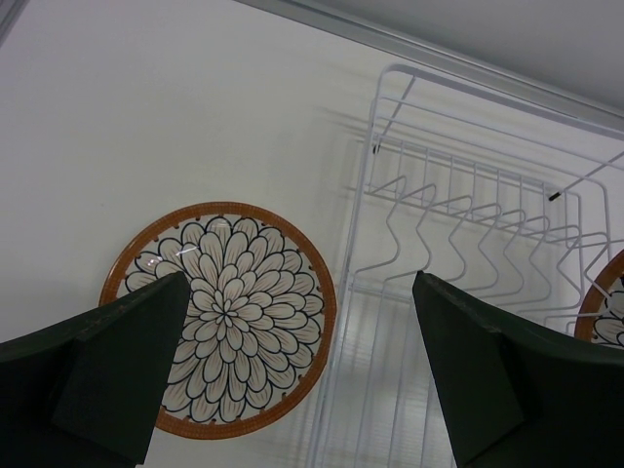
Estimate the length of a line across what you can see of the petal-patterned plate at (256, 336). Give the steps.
Actual size ≈ 20.6 cm
Opposite edges: (178, 209), (275, 419)
Apparent size = √((275 − 178)² + (419 − 209)²) = 231 px
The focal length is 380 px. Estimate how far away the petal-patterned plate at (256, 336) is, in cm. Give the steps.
Depth = focal length × actual size / apparent size = 380 × 20.6 / 231 = 33.9 cm
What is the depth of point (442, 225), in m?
0.439
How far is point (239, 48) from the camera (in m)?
0.458
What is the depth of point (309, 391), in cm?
33.7
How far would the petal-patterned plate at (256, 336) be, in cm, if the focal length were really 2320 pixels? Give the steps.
Depth = focal length × actual size / apparent size = 2320 × 20.6 / 231 = 206.9 cm
